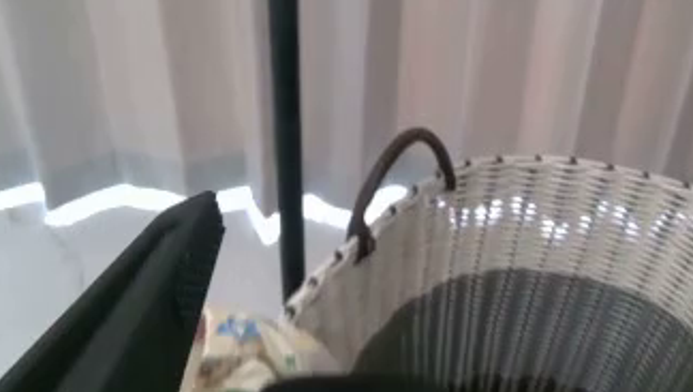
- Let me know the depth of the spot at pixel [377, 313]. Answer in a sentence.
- The estimated depth of the spot at pixel [377, 313] from the camera is 2.1 feet.
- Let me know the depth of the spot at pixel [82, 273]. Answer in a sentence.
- The estimated depth of the spot at pixel [82, 273] from the camera is 4.1 feet.
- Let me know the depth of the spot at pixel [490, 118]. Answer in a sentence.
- The estimated depth of the spot at pixel [490, 118] from the camera is 4.6 feet.
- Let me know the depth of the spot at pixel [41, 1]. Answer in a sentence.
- The estimated depth of the spot at pixel [41, 1] from the camera is 4.3 feet.
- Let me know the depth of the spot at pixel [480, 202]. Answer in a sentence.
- The estimated depth of the spot at pixel [480, 202] from the camera is 2.2 feet.
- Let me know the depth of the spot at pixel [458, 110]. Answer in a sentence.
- The estimated depth of the spot at pixel [458, 110] from the camera is 4.5 feet.
